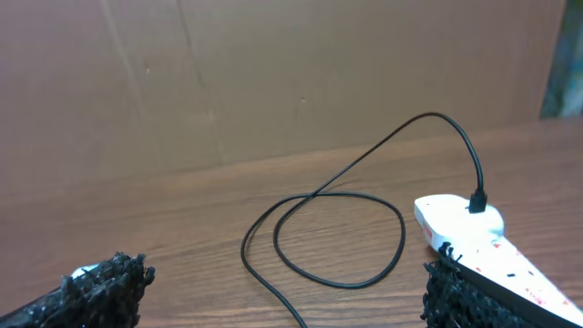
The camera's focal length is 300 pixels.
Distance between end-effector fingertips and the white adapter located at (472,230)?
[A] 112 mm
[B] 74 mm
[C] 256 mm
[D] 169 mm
[C] 256 mm

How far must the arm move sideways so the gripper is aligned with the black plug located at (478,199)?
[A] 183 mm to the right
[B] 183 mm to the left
[A] 183 mm to the right

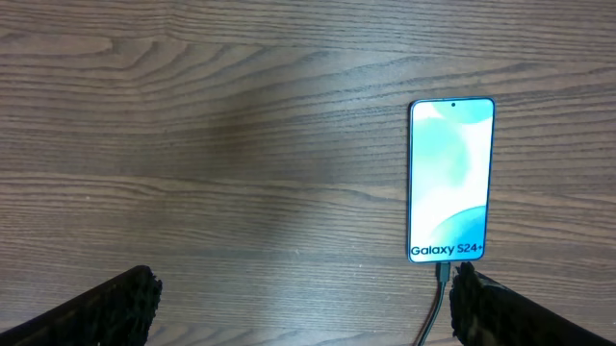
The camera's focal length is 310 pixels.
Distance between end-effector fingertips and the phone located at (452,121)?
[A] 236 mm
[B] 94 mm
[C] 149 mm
[A] 236 mm

